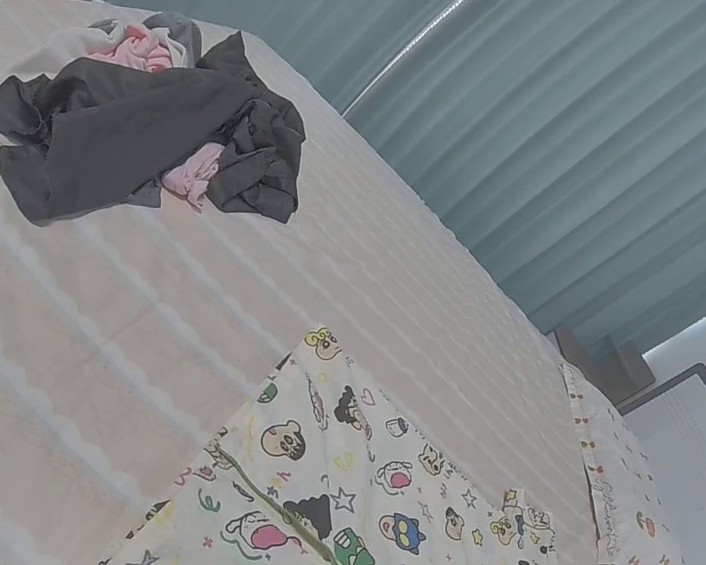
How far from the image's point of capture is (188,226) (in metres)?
0.501

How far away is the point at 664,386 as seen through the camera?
1.322m

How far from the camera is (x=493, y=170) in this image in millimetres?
1603

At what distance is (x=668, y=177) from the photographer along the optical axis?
1384 mm

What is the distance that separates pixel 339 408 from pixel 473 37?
1533 millimetres

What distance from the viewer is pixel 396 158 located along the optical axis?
170.0 centimetres

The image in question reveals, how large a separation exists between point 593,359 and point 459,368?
1.354 meters

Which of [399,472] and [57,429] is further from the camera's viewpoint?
[399,472]

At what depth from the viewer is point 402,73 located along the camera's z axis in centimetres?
157.5

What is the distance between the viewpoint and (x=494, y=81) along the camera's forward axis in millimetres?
1486

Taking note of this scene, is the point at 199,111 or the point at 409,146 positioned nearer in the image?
the point at 199,111

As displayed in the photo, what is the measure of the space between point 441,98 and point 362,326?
1276 millimetres

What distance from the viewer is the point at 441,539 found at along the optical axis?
39.8 cm

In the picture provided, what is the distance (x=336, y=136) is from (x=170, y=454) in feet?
3.464

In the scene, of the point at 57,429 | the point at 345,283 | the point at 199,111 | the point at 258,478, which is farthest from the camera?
the point at 345,283

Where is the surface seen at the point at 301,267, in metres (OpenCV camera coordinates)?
(-0.074, -0.023, 0.607)

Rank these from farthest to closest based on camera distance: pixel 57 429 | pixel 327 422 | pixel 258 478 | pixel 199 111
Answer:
pixel 199 111 > pixel 327 422 > pixel 258 478 > pixel 57 429

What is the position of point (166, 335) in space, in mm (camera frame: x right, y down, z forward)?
(-173, 43, 372)

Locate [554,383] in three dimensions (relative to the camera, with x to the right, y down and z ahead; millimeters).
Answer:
(617, 291, 1141)

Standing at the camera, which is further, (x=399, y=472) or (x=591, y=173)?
(x=591, y=173)

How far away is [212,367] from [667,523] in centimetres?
123.6

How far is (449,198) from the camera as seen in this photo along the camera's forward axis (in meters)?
1.696

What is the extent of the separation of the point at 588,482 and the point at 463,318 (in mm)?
521
